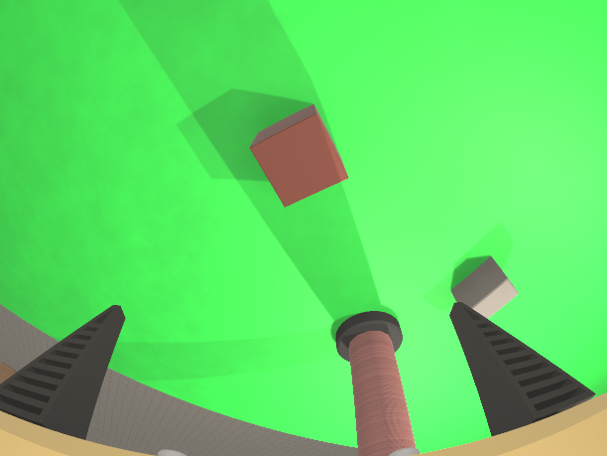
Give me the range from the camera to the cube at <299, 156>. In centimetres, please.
24.2 cm
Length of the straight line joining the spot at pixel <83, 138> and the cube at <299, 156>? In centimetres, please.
23.8 cm
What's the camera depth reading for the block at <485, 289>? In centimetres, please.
33.3 cm
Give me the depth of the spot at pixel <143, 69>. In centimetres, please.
25.3 cm
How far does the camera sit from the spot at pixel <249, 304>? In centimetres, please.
39.1 cm
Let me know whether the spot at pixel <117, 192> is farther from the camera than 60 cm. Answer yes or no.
No
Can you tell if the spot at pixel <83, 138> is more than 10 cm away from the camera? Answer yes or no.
Yes
